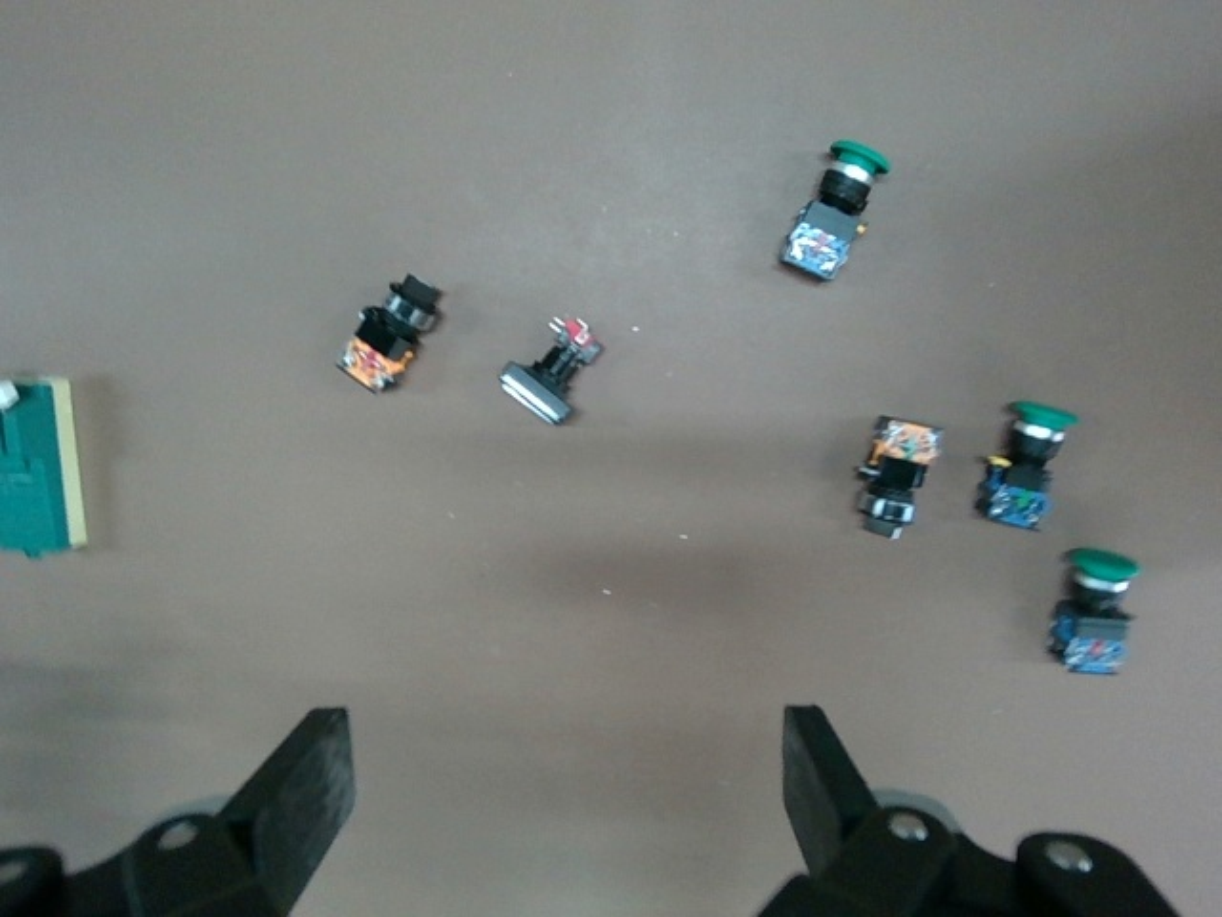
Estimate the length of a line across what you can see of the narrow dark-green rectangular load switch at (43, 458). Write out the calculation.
Actual size ≈ 12.4 cm
Opposite edges: (43, 379), (43, 554)
Size in the image = 554 - 379 = 175 px
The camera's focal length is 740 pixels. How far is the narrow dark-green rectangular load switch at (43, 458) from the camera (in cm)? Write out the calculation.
Distance from the camera = focal length · actual size / size in the image = 740 · 12.4 / 175 = 52.4 cm
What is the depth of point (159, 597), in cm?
54.7
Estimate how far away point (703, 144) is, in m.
0.46
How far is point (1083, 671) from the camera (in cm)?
48.3
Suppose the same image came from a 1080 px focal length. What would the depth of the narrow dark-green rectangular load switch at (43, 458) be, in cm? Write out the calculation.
Distance from the camera = focal length · actual size / size in the image = 1080 · 12.4 / 175 = 76.5 cm
